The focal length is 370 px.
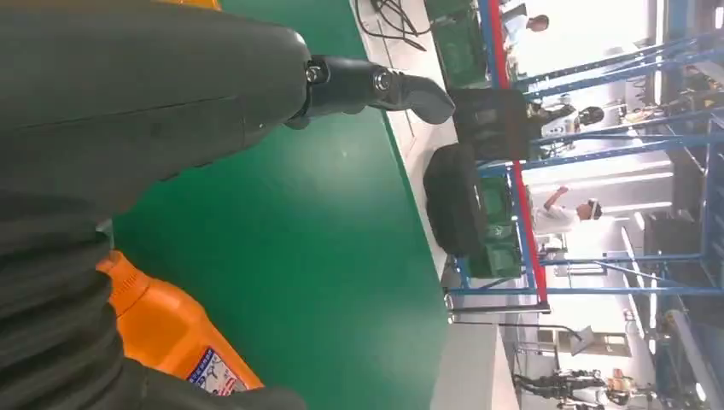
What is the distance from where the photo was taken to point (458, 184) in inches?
33.81

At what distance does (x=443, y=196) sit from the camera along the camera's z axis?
0.873 m

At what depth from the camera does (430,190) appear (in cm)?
88.2

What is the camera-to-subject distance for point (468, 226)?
879mm

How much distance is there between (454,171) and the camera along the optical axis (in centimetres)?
85.8
